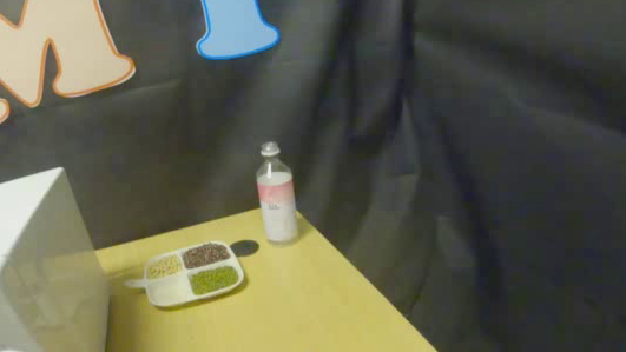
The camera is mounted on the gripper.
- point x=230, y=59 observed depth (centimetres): 66
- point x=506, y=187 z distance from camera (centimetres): 70
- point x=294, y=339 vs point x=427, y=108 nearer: point x=294, y=339
